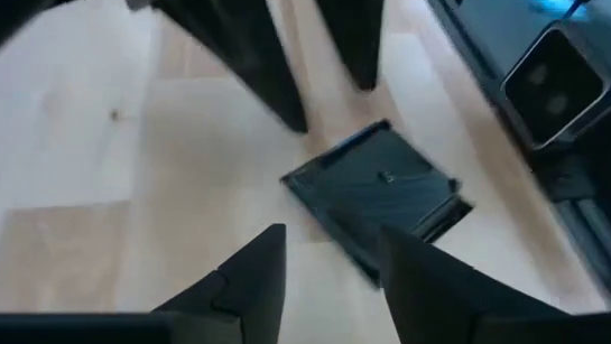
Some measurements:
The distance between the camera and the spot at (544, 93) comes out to 16.7 cm.
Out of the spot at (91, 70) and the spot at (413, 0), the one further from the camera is the spot at (413, 0).
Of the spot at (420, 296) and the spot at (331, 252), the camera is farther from the spot at (331, 252).
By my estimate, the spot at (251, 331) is 6.3 cm from the camera.
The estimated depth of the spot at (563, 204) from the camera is 16.7 cm.
